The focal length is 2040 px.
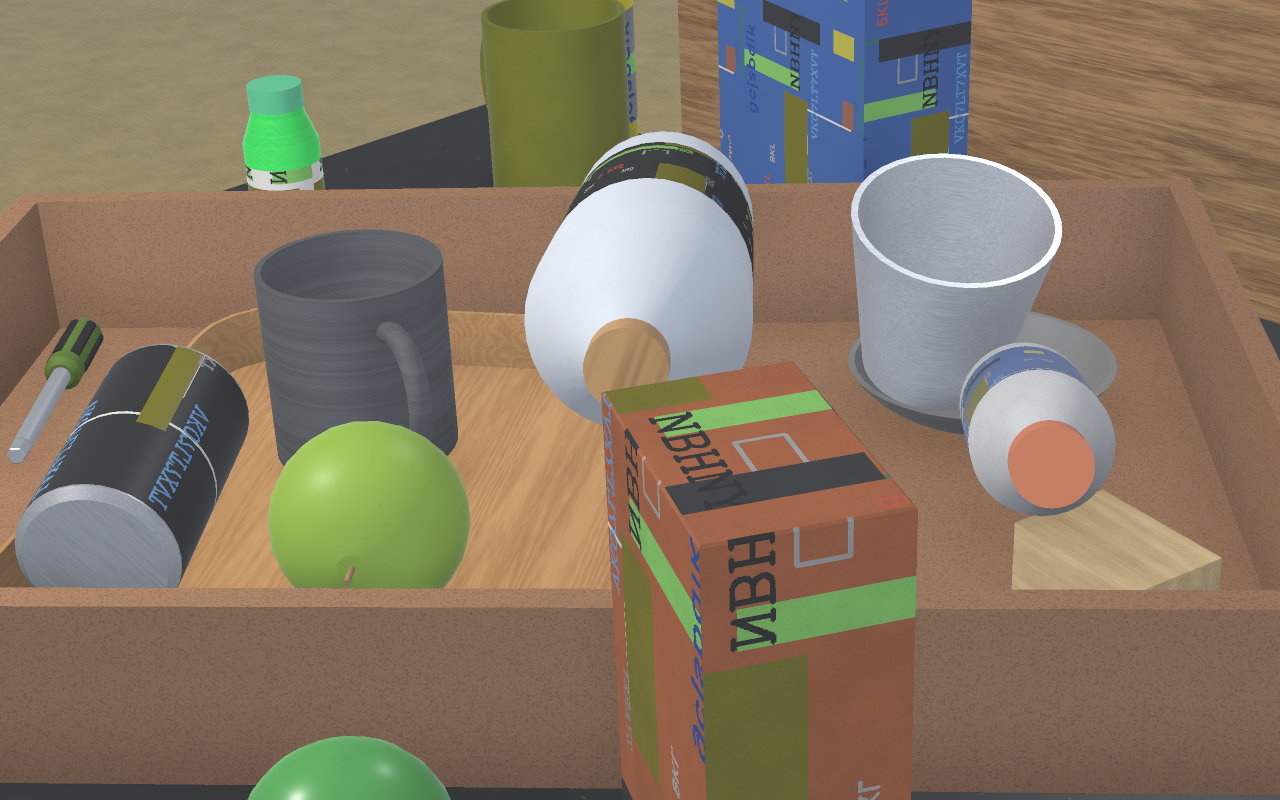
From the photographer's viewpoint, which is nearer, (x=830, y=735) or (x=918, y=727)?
(x=830, y=735)

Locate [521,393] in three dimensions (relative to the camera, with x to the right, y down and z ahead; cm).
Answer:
(-5.7, -0.3, 98.9)

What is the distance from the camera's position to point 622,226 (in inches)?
30.14

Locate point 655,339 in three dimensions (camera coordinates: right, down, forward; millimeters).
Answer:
(5, -21, 706)

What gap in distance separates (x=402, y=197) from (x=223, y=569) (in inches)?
10.34

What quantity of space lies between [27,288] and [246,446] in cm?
17.7

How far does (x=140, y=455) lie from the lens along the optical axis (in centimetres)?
80.8

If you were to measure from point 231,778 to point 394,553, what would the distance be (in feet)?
0.338

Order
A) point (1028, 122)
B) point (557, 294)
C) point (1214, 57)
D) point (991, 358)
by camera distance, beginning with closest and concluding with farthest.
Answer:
point (557, 294), point (991, 358), point (1214, 57), point (1028, 122)

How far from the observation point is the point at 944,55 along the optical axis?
1050 mm

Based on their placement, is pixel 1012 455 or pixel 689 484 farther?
pixel 1012 455

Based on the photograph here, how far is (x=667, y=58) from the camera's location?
11.669 feet

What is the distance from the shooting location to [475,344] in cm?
101.4

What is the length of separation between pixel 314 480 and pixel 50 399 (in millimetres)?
264

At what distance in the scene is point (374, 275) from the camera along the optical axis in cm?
95.4

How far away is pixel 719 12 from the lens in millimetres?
1148

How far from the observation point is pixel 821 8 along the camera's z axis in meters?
1.051
